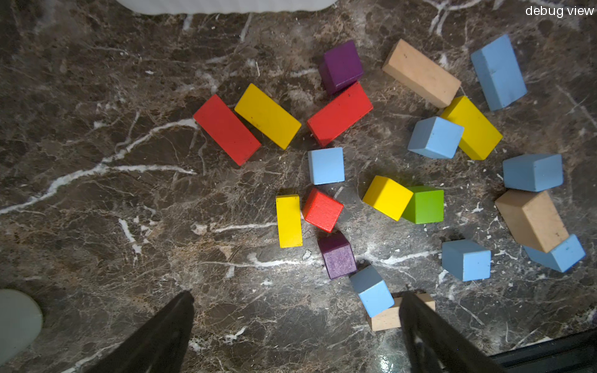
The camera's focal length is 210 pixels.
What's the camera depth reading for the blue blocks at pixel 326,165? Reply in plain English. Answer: About 192 mm from the camera.
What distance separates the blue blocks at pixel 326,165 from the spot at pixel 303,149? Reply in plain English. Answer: Looks like 38 mm.
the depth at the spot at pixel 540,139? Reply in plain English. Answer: 234 mm, roughly.
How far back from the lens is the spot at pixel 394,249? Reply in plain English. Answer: It's about 240 mm away.
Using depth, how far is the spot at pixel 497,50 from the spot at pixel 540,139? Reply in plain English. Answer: approx 113 mm
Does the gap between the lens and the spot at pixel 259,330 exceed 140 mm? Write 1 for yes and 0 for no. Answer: 1
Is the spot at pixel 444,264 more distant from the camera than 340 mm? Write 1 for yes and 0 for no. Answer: 0
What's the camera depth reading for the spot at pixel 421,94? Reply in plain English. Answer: Around 215 mm.
